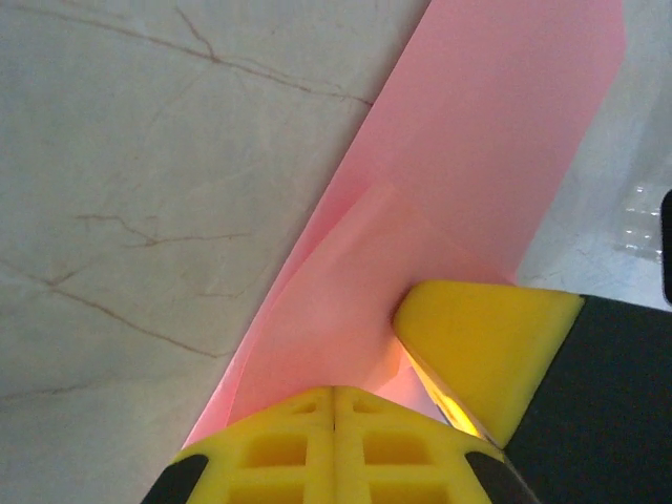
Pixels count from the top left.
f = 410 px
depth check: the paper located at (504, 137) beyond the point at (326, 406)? yes
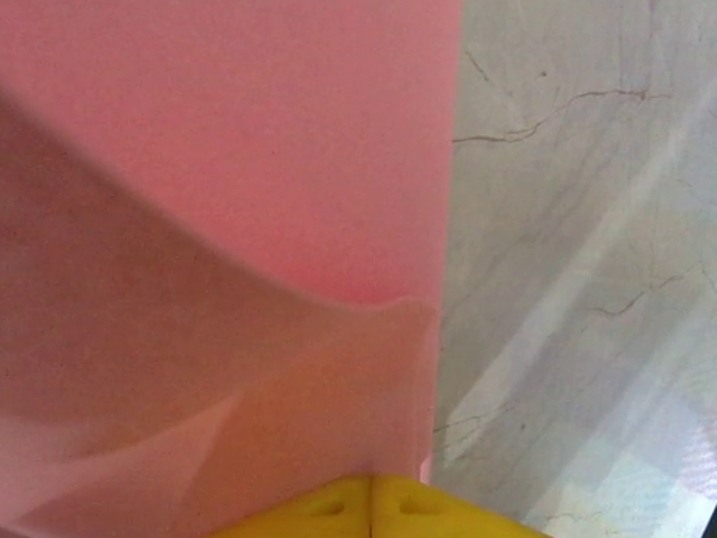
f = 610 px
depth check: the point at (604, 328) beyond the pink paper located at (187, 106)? yes
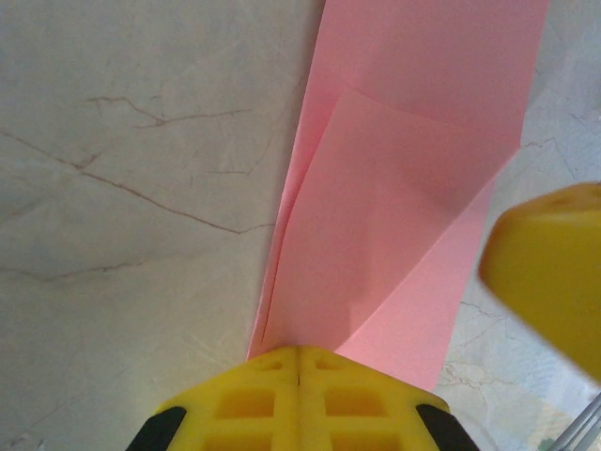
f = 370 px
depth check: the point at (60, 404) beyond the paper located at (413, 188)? no
